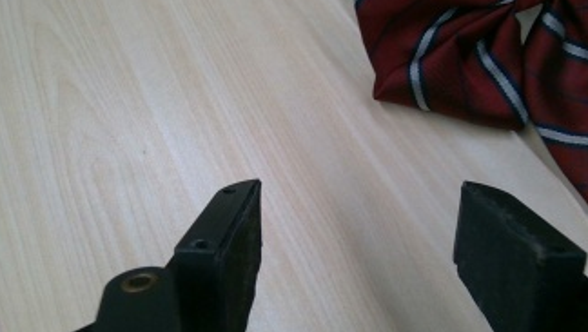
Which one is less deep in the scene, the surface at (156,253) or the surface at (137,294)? The surface at (137,294).
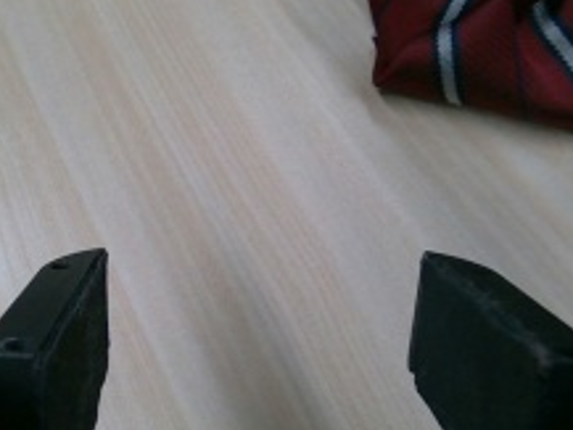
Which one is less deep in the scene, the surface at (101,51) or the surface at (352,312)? The surface at (352,312).
